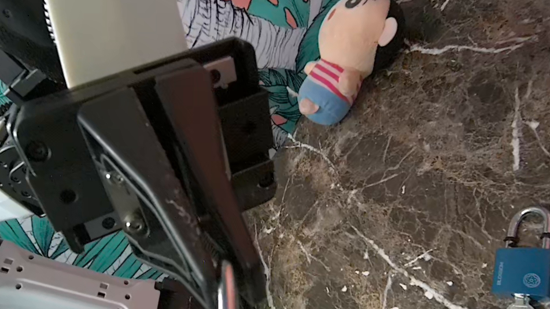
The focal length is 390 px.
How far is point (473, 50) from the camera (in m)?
0.429
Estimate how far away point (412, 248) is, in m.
0.392
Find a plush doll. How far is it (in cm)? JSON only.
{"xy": [362, 23], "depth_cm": 49.3}
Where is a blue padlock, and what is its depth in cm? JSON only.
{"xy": [524, 264], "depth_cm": 29.1}
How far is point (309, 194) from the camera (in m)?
0.568
